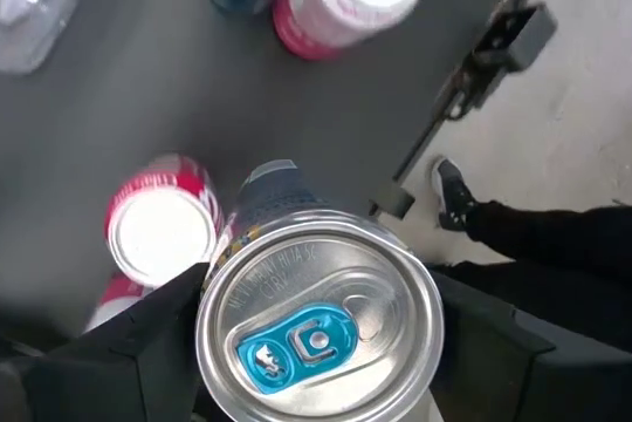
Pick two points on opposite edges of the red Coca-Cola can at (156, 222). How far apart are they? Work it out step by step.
Physical size: about 6.1 cm
Endpoints: (109, 247), (215, 193)
Size in pixels = sqrt((215 - 109)^2 + (247 - 193)^2) = 119 px
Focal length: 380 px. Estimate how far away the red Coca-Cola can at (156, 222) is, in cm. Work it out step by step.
Distance = focal length * physical size / size in pixels = 380 * 6.1 / 119 = 19.5 cm
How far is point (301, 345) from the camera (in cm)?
7.9
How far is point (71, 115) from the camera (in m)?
0.286
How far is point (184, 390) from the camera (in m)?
0.083
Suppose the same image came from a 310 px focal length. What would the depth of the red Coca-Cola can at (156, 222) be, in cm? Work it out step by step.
Distance = focal length * physical size / size in pixels = 310 * 6.1 / 119 = 15.9 cm
